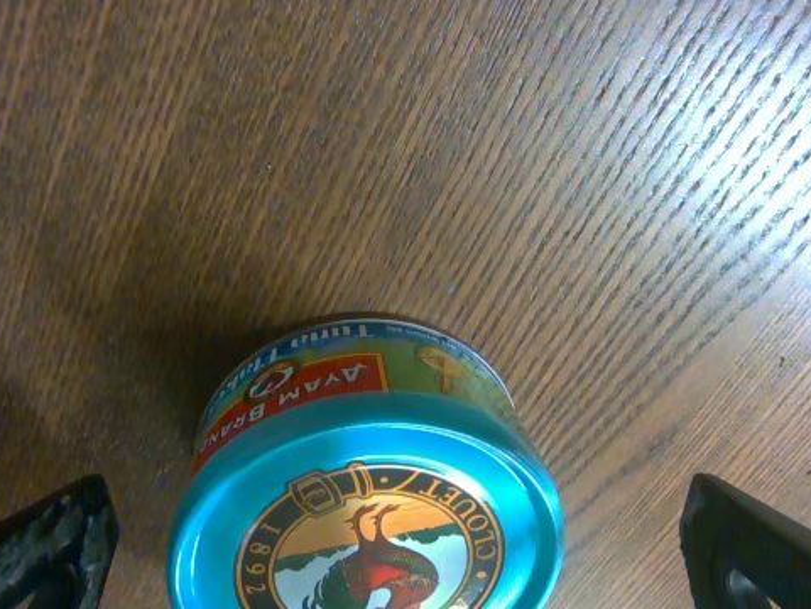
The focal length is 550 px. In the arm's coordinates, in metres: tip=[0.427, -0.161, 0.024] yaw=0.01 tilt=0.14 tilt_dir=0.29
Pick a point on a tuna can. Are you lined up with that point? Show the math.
Tuna can: at (370, 499)
Where the gripper would land: (401, 503)
Gap right in the picture ≈ -0.005 m
Gap up in the picture ≈ 0.001 m
Picture right, in the arm's axes = (cos(yaw), sin(yaw)) = (cos(0.01), sin(0.01)) = (1.000, 0.010)
Picture up, in the arm's axes = (-sin(yaw), cos(yaw)) = (-0.010, 1.000)
Move = gap right · picture right + gap up · picture up = -0.005 · (1.000, 0.010) + 0.001 · (-0.010, 1.000) = (-0.005, 0.001) m
Target = tip + move = (0.427, -0.161) + (-0.005, 0.001) = (0.422, -0.160) m
Length of the move = √((-0.005)² + 0.001²) = 0.005 m
Lined up (within 0.02 m)? 0.005 < 0.02, so yes
